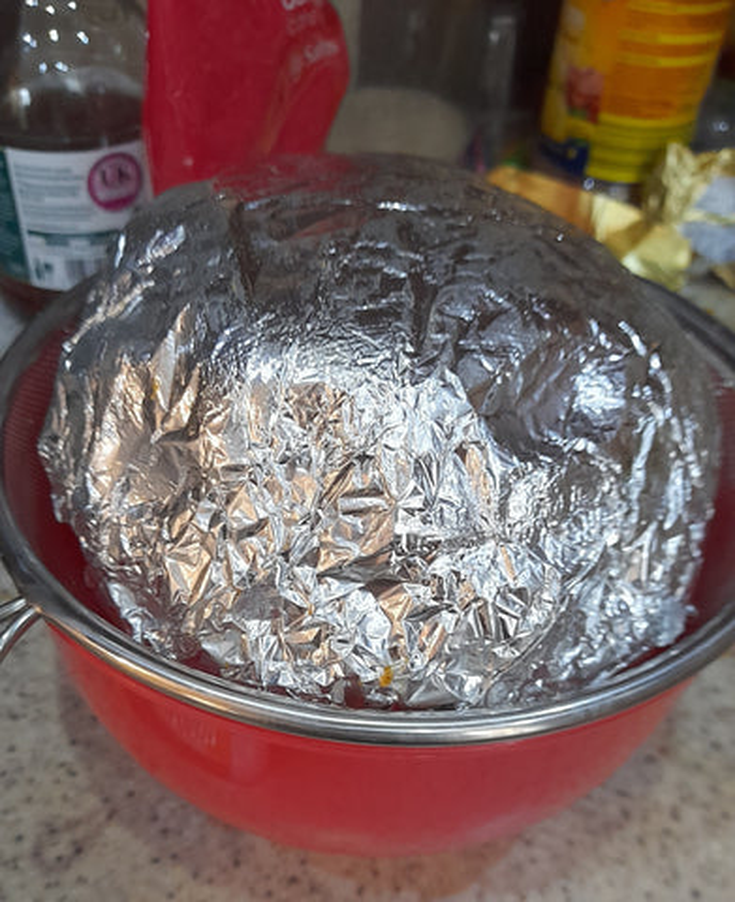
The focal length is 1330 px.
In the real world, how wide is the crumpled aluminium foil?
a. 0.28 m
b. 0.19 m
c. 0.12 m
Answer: b
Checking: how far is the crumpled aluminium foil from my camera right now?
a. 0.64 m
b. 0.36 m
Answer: b
